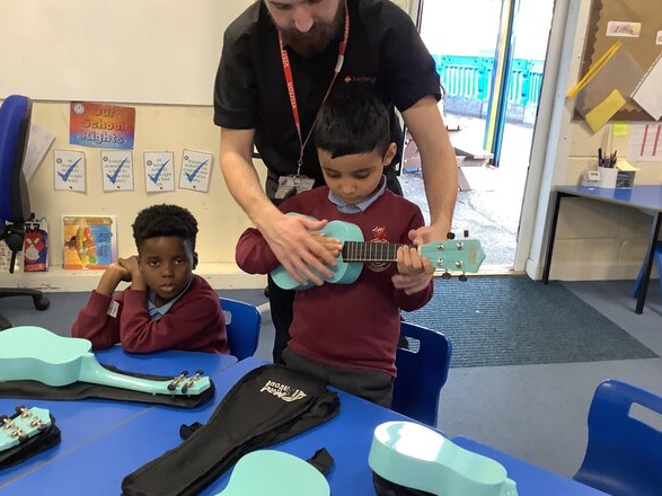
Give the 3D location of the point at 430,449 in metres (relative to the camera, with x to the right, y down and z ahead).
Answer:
(0.16, 0.32, 0.96)

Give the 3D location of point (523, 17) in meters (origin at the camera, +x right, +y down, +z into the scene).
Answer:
(2.28, -2.73, 7.19)

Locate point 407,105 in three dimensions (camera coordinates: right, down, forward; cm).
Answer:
(20, -37, 157)

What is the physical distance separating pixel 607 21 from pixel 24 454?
150 inches

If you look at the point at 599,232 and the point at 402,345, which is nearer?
the point at 402,345

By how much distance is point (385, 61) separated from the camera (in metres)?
1.55

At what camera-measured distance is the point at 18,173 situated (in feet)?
9.20

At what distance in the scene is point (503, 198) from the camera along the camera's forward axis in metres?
6.13

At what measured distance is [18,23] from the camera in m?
3.07

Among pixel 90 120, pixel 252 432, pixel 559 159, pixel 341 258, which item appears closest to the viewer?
pixel 252 432

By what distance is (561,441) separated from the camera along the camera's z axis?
2.35 metres

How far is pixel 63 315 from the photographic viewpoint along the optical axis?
3112mm

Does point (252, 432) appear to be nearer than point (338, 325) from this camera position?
Yes

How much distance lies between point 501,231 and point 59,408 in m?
4.38

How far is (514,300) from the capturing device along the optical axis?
3728 millimetres

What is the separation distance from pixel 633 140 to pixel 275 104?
3187 millimetres

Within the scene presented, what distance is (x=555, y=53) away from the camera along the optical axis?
382cm

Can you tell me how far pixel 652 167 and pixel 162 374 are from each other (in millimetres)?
3765

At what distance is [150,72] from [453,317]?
2.17 metres

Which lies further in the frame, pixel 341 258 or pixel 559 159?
pixel 559 159

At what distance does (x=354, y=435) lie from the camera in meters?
1.15

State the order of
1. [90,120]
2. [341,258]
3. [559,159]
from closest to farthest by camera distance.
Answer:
[341,258] → [90,120] → [559,159]

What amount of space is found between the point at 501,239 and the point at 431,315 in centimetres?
170
